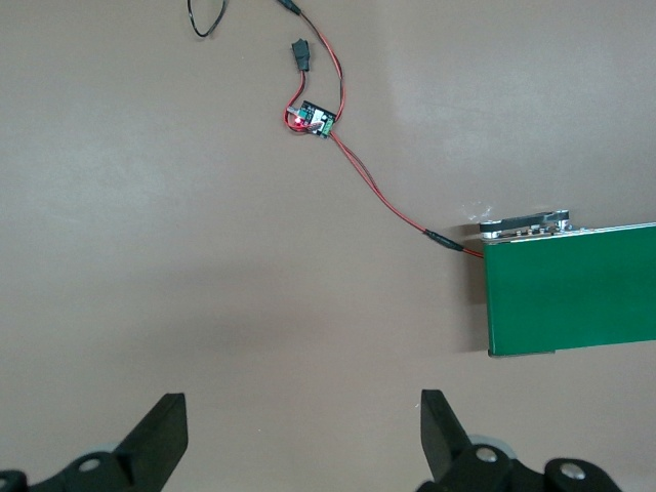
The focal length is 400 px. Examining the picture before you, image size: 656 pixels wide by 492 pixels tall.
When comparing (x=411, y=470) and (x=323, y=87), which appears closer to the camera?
(x=323, y=87)

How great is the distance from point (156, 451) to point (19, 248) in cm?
63.4

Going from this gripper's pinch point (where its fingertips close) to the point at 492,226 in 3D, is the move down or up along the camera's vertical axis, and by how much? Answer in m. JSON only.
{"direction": "up", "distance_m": 0.093}

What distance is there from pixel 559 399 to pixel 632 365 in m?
0.12

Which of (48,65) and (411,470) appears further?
(411,470)

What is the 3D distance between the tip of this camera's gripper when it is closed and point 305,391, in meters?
0.47

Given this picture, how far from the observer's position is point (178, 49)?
1.768 feet

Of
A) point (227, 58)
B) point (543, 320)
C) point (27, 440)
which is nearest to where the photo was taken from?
point (543, 320)

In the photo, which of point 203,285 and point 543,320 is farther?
point 203,285

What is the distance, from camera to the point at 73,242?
1.939 feet

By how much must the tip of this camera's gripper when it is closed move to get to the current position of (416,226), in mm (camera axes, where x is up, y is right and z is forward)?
(97, 131, 398)

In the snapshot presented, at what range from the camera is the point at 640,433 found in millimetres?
593

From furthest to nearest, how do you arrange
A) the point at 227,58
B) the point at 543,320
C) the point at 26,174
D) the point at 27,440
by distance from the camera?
the point at 27,440 → the point at 26,174 → the point at 227,58 → the point at 543,320

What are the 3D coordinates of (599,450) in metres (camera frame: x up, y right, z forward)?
(-0.305, 0.409, 0.601)

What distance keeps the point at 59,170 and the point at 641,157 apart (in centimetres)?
81.5

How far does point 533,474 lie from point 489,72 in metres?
0.54

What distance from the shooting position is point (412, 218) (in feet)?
1.84

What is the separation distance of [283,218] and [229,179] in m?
0.10

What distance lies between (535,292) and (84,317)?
65.1cm

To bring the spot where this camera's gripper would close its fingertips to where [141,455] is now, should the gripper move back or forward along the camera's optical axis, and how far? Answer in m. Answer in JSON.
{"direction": "back", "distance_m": 0.049}

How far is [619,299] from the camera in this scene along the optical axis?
0.49 metres

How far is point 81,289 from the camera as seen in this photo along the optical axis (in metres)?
0.60

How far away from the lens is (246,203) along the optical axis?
22.41 inches

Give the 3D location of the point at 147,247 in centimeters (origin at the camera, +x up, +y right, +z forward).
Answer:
(0.4, -27.3, 58.7)

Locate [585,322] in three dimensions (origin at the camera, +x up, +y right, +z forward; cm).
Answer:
(-9.1, 32.1, 49.6)

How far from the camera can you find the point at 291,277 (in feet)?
1.91

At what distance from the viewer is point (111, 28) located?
0.54 meters
